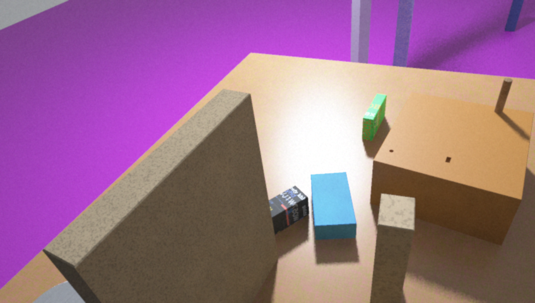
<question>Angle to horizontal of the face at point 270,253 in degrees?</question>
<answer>90</answer>
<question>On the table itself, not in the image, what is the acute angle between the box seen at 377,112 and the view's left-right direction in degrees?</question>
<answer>61</answer>
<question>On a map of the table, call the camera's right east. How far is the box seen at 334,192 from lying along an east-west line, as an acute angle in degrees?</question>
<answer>88</answer>
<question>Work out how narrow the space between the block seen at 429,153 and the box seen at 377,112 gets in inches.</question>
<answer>1.6</answer>
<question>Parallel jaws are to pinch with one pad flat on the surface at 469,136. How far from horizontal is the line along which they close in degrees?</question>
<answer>90</answer>
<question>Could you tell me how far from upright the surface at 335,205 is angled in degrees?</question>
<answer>90</answer>
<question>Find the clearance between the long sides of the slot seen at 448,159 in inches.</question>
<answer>0.2</answer>
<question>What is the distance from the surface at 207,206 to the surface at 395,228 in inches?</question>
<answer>5.9</answer>
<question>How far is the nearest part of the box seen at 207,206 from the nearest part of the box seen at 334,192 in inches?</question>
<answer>2.0</answer>
